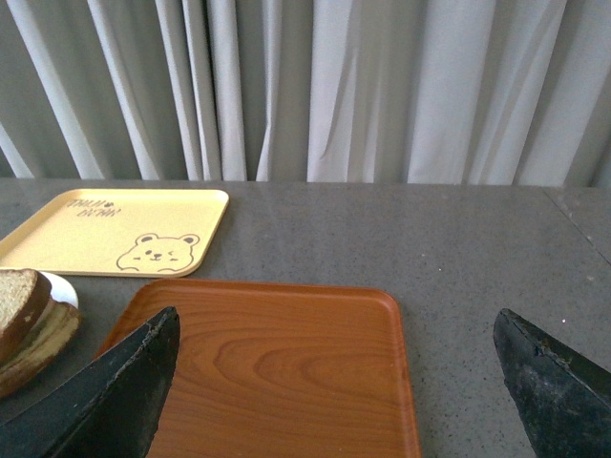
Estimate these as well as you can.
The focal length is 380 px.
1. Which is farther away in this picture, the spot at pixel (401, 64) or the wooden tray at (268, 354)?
spot at pixel (401, 64)
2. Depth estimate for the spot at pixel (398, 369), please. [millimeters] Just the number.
367
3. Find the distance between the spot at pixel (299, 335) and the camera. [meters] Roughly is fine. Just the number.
0.40
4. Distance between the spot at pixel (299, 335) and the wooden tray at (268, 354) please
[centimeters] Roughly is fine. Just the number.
4
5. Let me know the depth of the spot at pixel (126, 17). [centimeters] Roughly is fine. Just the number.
59
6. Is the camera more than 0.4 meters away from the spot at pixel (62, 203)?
yes
